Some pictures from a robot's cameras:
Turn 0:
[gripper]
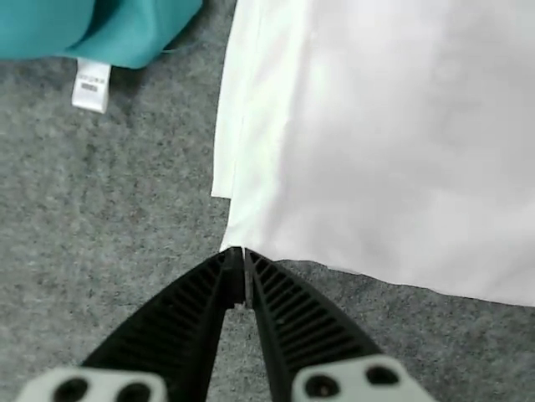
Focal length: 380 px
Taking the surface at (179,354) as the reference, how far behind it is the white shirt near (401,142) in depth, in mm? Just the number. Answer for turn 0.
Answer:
68
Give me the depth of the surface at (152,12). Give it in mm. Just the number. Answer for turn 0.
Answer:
114
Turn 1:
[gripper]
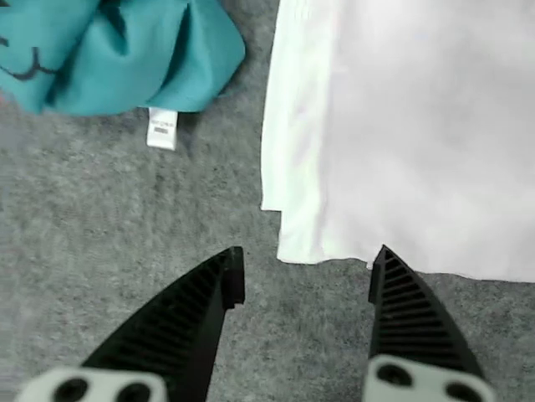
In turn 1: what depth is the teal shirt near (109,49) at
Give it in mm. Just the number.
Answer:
125
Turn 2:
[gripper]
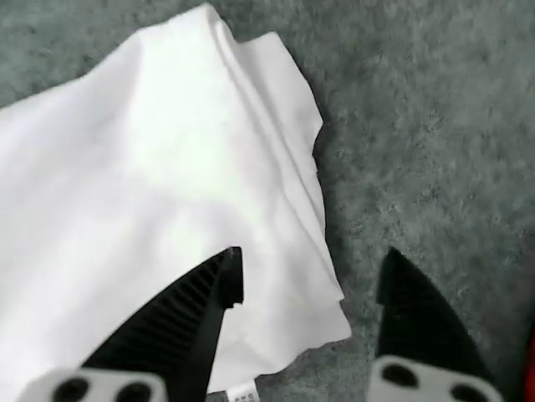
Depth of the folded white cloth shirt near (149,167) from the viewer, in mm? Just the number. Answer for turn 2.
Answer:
184
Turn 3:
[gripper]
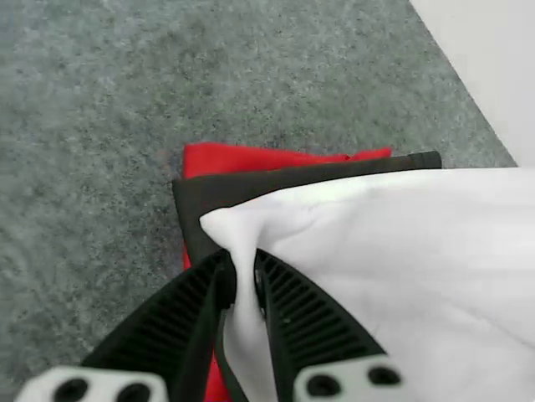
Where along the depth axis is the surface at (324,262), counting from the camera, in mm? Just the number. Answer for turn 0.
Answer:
168
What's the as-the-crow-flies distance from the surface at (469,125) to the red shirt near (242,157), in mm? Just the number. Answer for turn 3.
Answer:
245
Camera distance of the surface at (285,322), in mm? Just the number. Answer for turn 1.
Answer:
212
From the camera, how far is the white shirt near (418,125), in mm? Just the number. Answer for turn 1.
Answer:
173
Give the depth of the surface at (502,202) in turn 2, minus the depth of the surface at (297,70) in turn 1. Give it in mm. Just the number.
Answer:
39
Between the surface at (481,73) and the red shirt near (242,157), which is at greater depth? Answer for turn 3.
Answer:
surface at (481,73)
